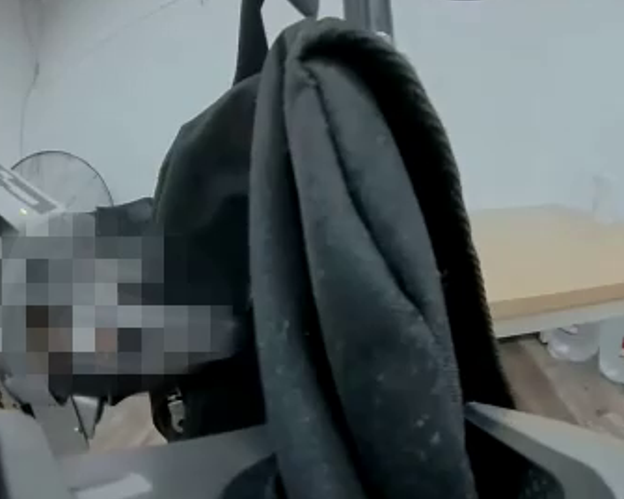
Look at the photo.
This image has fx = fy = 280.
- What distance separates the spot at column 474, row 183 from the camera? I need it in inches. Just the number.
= 43
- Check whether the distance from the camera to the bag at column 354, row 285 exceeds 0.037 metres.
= yes
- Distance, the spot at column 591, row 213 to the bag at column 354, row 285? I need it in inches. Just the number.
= 43
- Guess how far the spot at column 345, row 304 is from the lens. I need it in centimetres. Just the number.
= 6
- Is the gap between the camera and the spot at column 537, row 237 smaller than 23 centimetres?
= no
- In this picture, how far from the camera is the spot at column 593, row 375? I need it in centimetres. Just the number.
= 74
